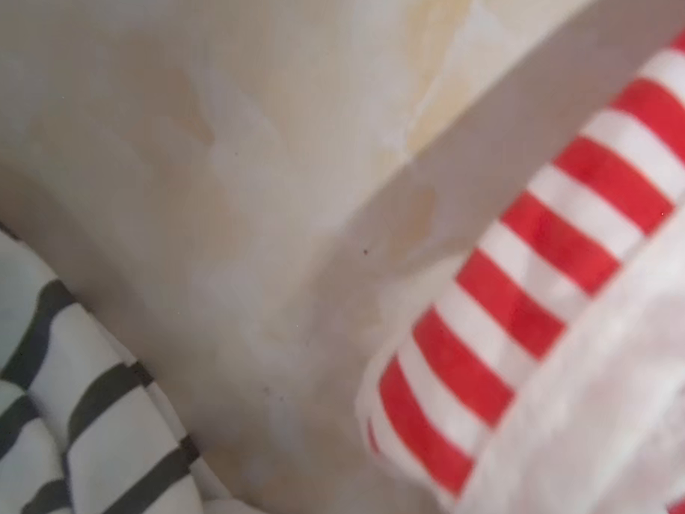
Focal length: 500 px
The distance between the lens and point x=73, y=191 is 123 mm.
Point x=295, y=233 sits 103 mm from the camera.
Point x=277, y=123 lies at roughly 101 mm from the camera.
